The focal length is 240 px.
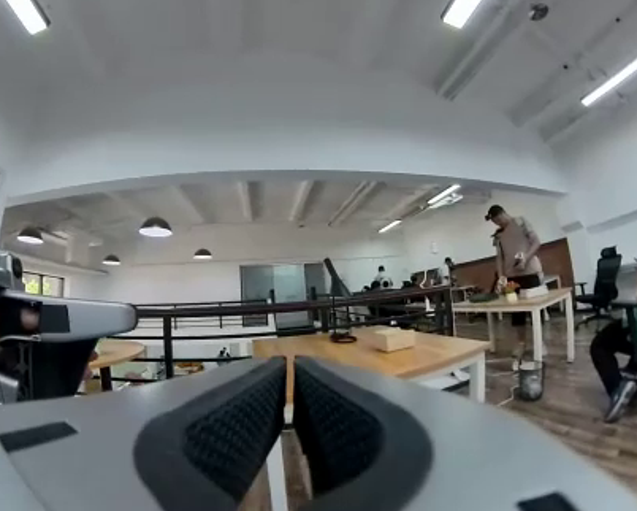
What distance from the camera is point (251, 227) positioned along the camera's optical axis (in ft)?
22.79

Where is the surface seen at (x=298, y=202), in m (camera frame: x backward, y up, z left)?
(-6.491, 1.456, 0.528)

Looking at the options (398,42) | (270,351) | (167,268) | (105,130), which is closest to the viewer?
(270,351)

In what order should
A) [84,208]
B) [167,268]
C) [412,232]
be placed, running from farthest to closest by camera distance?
1. [412,232]
2. [167,268]
3. [84,208]

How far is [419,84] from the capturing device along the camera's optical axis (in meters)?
2.79

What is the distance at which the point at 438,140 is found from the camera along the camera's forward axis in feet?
8.81

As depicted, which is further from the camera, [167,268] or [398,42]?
[167,268]

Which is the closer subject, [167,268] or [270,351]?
[270,351]

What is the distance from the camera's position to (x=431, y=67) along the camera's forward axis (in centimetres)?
256.3

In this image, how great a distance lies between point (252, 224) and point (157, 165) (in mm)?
5182

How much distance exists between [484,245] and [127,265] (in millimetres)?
9574

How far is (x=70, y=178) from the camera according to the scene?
1.59 m

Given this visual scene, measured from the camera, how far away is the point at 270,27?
1.96 metres

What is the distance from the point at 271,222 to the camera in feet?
23.11

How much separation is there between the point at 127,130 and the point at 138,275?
564.8 centimetres

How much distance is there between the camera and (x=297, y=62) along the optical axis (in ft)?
7.74

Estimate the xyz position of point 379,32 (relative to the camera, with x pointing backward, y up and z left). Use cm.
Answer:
(-210.5, 247.1, -77.2)

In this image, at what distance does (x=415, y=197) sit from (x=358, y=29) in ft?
15.61

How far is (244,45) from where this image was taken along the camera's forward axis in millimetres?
2101

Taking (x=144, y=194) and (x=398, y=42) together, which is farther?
(x=144, y=194)

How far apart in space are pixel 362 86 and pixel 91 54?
3318 millimetres

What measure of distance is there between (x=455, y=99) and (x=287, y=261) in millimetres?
5570

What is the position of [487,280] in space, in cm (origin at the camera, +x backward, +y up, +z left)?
(-517.0, -59.1, -394.6)
